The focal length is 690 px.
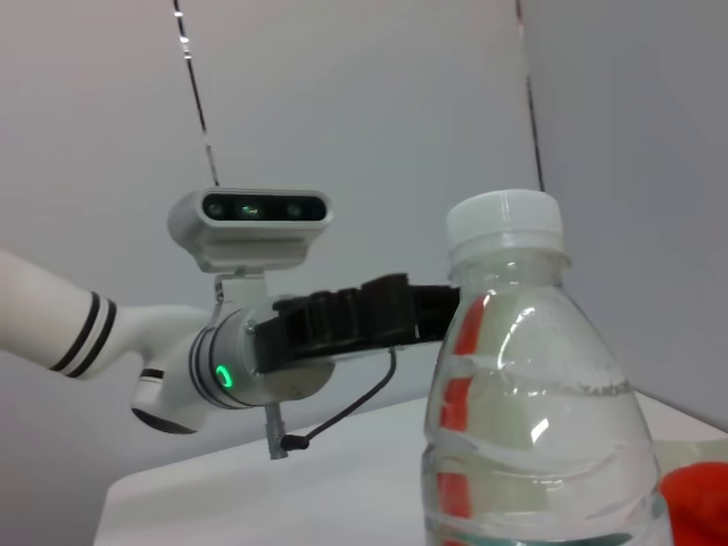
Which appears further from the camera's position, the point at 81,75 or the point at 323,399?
the point at 323,399

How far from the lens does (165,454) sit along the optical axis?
840 mm

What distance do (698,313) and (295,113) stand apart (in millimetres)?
489

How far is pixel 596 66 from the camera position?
0.734 metres

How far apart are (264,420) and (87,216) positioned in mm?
322

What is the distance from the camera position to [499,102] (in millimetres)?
870

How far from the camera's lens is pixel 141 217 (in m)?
0.798

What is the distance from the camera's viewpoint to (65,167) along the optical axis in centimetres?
77.0

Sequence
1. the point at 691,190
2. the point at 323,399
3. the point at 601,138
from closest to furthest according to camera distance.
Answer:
the point at 691,190 → the point at 601,138 → the point at 323,399

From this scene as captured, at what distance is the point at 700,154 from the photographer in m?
0.623

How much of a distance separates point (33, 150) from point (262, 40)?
0.918 ft

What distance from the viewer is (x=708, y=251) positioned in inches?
25.32

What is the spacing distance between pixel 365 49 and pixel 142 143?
28.2 cm

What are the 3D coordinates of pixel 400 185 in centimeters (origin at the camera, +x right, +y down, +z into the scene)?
(3.7, -11.1, 86.0)

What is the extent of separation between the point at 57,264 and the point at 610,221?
624 mm

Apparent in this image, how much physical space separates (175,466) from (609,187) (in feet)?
1.939

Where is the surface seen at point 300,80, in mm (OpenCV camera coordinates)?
(-83, -229, 812)

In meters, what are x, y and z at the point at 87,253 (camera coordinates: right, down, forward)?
(-0.324, -0.025, 0.790)

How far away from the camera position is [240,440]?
859mm

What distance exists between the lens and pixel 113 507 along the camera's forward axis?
73.5 cm

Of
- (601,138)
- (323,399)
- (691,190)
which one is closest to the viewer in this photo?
(691,190)

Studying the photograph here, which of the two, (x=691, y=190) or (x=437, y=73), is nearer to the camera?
(x=691, y=190)

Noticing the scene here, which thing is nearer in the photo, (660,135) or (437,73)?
(660,135)
